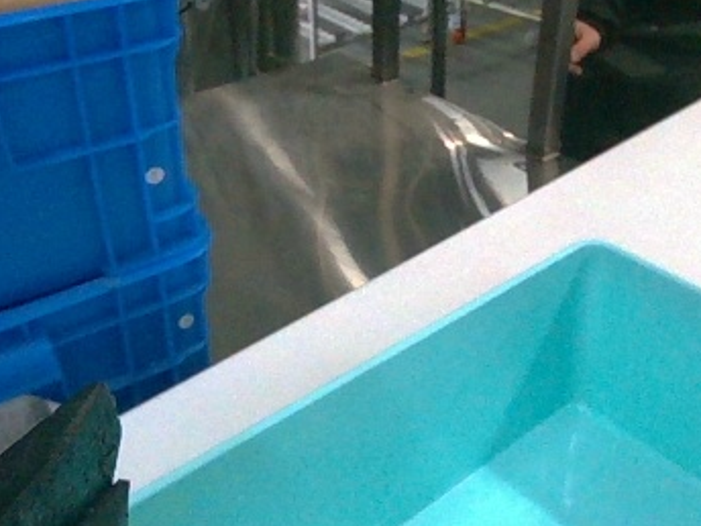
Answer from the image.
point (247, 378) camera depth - 47.8 centimetres
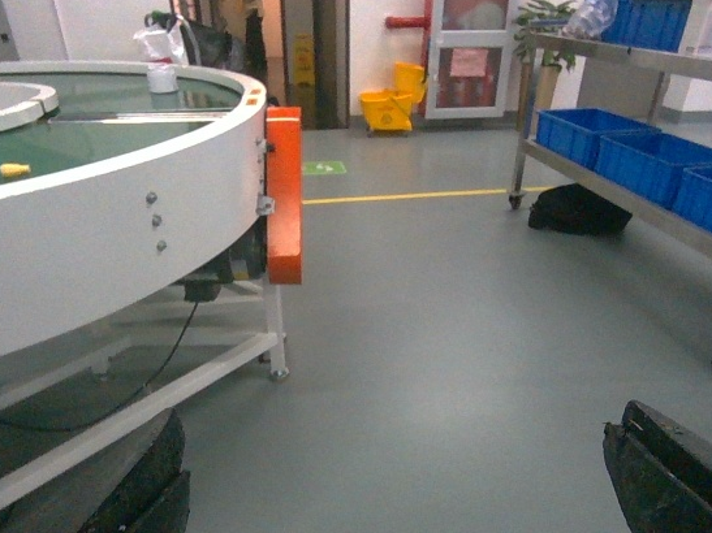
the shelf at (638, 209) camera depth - 199.0 centimetres
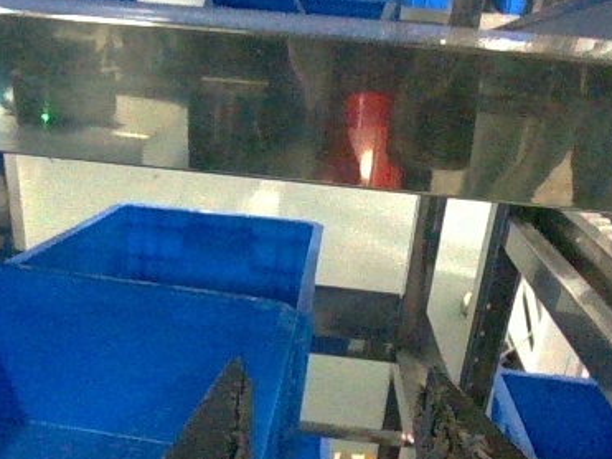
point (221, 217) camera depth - 102.1 centimetres
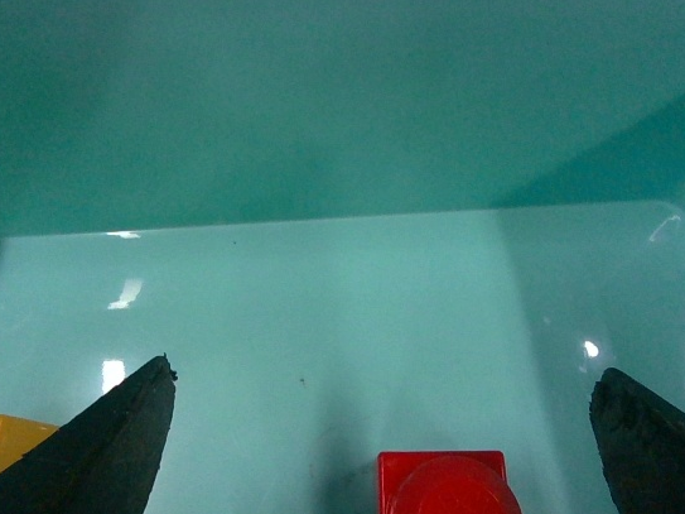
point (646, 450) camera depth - 8.4 centimetres
